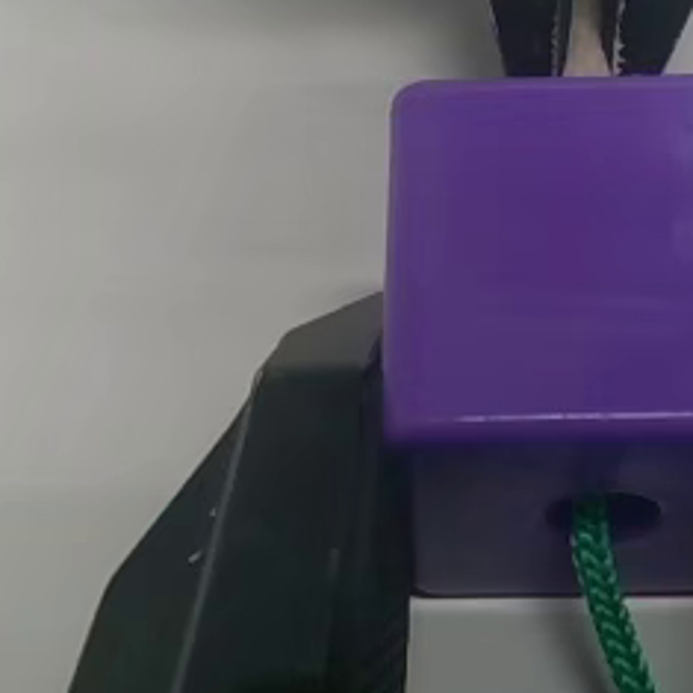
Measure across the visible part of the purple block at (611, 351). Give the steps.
Real span: about 3.2 cm
Endpoints: (608, 81), (614, 514)
Span in pixels = sqrt((614 - 608)^2 + (514 - 81)^2) = 433 px
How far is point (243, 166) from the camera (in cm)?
11.5
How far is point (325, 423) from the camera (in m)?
0.073
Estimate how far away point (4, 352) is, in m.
0.102
